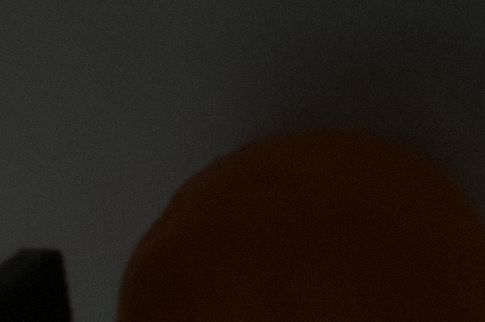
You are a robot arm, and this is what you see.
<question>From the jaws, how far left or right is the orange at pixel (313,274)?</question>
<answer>About 9 mm left.</answer>
